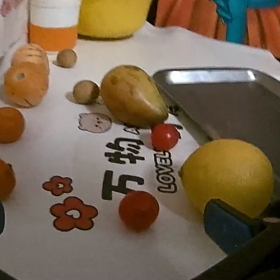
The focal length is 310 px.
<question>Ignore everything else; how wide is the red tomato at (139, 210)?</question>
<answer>Best guess: 1.0 in.</answer>
